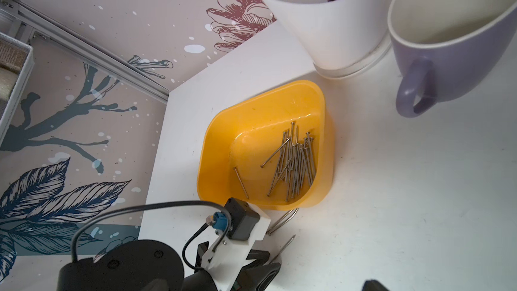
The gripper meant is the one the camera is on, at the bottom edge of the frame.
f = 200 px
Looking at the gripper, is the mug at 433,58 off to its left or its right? Right
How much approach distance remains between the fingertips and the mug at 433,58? 114mm
